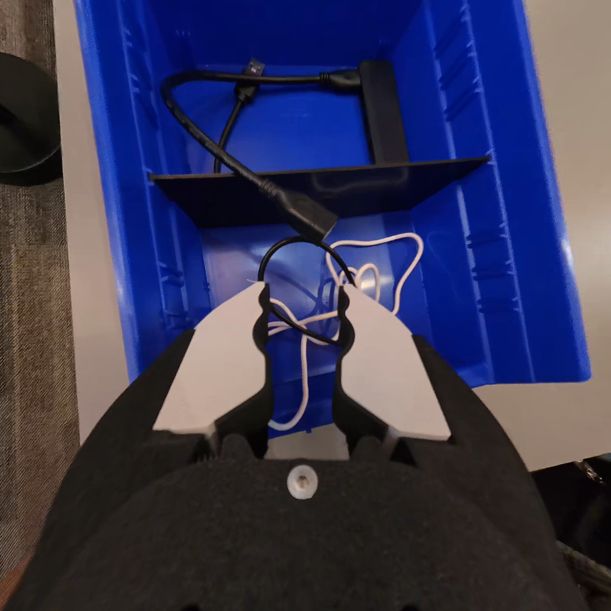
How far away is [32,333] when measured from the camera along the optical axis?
0.82m

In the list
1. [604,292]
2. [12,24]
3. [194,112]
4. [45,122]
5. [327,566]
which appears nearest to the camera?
[327,566]

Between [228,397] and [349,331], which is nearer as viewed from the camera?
[228,397]

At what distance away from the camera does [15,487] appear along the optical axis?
801 millimetres

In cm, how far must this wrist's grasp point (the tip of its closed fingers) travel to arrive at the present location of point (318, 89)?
19.4

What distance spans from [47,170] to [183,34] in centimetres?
99.7

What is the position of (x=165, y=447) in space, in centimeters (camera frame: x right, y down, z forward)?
(-3.2, 3.2, 5.8)

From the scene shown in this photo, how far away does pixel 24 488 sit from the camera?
2.643 feet

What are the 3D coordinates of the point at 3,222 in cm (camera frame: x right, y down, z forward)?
(-96.2, -26.4, 81.8)

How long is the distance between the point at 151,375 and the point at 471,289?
0.20 metres

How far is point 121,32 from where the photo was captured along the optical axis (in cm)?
12.4

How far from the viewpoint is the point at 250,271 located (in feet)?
0.67

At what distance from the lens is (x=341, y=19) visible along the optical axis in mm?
191

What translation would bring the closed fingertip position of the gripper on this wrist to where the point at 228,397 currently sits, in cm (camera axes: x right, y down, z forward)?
(-2.0, 3.5, -7.5)

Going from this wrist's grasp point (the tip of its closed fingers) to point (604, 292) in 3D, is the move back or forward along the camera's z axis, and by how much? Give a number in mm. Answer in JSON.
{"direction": "forward", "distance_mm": 127}

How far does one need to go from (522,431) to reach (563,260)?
0.637 ft

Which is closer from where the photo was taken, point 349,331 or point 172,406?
point 172,406

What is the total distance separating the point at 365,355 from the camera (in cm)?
8.4

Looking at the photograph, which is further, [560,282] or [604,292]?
[604,292]

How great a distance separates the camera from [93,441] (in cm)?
5.8

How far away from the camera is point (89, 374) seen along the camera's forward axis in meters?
0.18

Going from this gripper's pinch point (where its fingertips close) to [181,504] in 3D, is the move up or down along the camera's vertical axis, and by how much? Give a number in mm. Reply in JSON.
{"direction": "down", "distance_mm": 45}

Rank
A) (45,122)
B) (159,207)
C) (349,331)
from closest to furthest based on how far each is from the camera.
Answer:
1. (349,331)
2. (159,207)
3. (45,122)

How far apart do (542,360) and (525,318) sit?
0.03 metres

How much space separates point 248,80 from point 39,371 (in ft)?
3.57

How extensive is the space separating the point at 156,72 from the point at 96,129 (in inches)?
3.90

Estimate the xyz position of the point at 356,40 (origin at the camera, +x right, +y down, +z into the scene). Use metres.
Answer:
(0.041, -0.214, 0.207)
